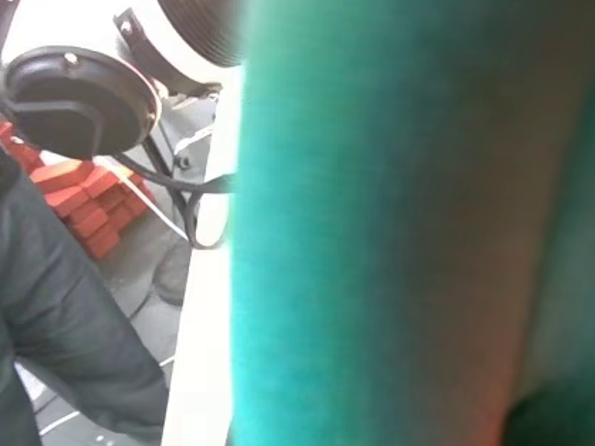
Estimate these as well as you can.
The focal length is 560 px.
**Question:** Is the surface at (235, 290) nearer the camera than the surface at (144, 108) is?
**Answer:** yes

**Question:** Give the range difference of the surface at (74, 155) relative to the surface at (246, 159). Measure in millimeters. Roughly is fine. Write numbers in words.
**Answer:** two hundred six millimetres

**Question:** Quick one: depth of the surface at (467, 401) in millimeters? Roughly is fine. Write numbers in words.
**Answer:** sixty-three millimetres

**Question:** Quick check: how far is the surface at (246, 159) from the surface at (74, 155) in millimeters? Roughly is fine. Write numbers in words.
**Answer:** two hundred twenty-nine millimetres

**Question:** Checking: how far is the surface at (419, 125) from the surface at (144, 108) in millimeters? Roughly is fine. Write numbers in words.
**Answer:** two hundred nineteen millimetres

**Question:** More than 30 millimetres between the camera and the surface at (503, 148)?
**Answer:** yes

**Question:** what is distance of the surface at (419, 125) to the camera
Measure in millimeters. Roughly is fine. Write numbers in words.
**Answer:** fifty-seven millimetres

**Question:** Please compute the straight-line distance between the surface at (503, 148) and the surface at (467, 401). Measure in millimeters. Roughly is fine. Write numbers in words.
**Answer:** twenty-nine millimetres

